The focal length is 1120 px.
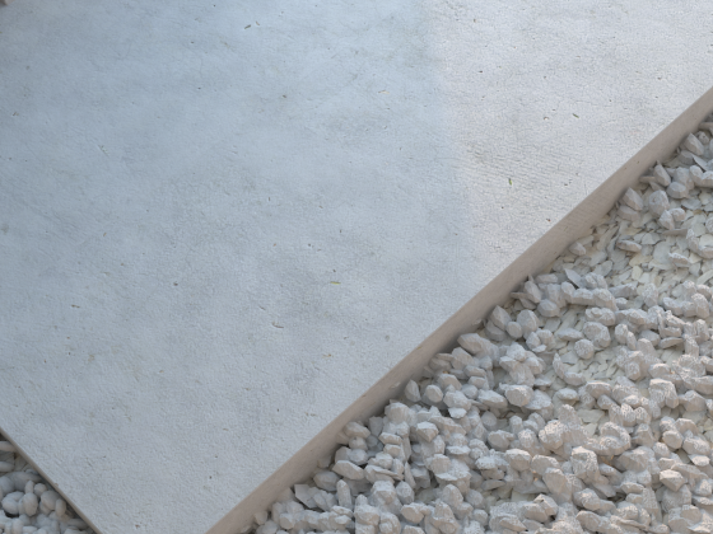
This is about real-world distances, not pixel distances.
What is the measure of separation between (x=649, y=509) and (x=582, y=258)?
64 cm

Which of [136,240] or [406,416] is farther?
[136,240]

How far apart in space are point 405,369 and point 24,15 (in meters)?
1.57

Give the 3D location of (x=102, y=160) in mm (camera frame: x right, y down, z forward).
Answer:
(-602, -248, 2714)

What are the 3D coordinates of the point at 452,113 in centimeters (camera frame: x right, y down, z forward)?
(22, -35, 266)

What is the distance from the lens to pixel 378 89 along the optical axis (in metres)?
2.75

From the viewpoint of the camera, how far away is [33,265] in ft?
8.29

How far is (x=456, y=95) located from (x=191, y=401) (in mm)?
988

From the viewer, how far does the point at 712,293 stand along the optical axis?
7.81ft

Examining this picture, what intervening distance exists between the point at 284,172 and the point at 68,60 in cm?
75

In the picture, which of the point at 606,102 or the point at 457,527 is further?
the point at 606,102

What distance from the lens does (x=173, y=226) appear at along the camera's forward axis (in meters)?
2.55

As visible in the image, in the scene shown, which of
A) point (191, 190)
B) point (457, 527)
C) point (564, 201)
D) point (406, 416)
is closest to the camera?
point (457, 527)

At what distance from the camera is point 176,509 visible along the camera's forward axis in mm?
2078

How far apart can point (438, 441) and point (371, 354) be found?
232 mm

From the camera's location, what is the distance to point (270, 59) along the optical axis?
2869mm

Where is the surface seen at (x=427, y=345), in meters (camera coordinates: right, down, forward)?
(0.14, 0.16, 2.27)

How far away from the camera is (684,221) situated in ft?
8.25

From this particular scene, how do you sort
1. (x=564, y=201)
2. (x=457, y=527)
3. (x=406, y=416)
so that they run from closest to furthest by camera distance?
(x=457, y=527), (x=406, y=416), (x=564, y=201)

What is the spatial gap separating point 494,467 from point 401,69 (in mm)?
1091

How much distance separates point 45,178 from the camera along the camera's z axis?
8.86 feet

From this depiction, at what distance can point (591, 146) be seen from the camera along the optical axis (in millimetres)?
2539

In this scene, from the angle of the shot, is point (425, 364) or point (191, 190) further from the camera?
point (191, 190)
